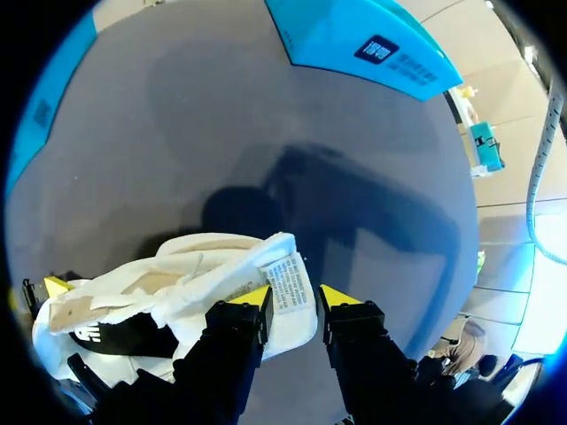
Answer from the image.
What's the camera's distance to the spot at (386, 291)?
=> 23.1 cm
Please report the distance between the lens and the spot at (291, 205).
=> 18.4 cm
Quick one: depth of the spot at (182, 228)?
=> 14.4 cm
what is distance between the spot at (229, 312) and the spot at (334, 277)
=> 14.3 cm
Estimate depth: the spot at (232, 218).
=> 16.2 cm
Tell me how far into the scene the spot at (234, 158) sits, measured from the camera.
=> 16.4 cm
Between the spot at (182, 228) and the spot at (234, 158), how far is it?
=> 8.1 cm
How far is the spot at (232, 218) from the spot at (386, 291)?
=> 22.6 cm
